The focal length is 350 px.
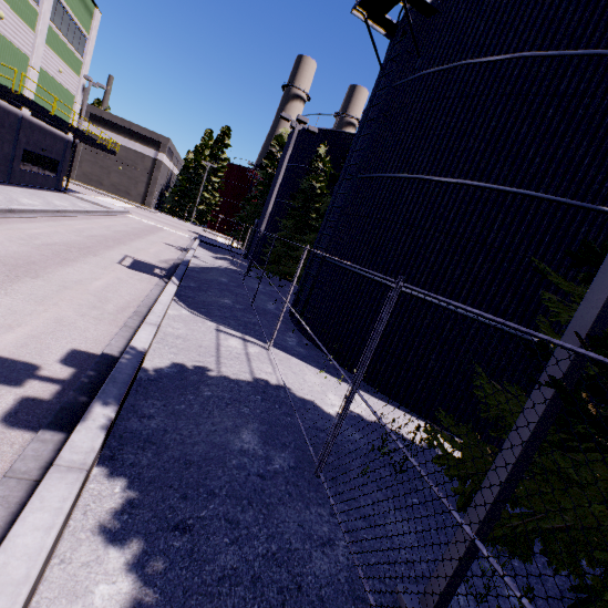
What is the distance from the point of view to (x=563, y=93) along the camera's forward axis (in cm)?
839

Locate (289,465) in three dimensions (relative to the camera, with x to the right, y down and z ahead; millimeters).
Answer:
(-222, 2423, 5203)

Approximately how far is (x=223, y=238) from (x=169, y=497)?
2126 inches

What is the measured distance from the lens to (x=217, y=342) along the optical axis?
9621mm

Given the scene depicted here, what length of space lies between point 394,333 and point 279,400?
437 cm

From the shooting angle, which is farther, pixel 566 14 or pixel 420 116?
pixel 420 116

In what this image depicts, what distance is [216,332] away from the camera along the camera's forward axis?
10.4 meters

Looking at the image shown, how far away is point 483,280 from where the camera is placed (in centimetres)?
892

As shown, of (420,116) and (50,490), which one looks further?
(420,116)

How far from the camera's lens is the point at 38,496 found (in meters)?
3.05

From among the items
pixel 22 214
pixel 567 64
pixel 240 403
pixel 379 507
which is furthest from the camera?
pixel 22 214

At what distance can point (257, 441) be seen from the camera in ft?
18.1

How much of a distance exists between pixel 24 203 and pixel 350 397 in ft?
77.9

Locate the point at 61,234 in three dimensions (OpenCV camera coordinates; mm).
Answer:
(-10634, -3037, 15318)

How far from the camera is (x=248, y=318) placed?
1278 cm

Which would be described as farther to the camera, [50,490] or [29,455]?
[29,455]

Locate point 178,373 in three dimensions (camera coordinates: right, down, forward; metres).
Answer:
(-2.65, 1.48, 7.35)

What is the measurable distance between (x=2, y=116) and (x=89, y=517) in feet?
92.6

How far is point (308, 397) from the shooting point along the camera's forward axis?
794 cm

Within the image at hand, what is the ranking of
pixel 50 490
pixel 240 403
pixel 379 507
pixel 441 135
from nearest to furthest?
pixel 50 490, pixel 379 507, pixel 240 403, pixel 441 135

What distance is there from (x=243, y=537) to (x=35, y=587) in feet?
6.25

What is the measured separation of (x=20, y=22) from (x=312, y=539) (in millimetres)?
30816

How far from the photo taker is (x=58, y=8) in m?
24.6
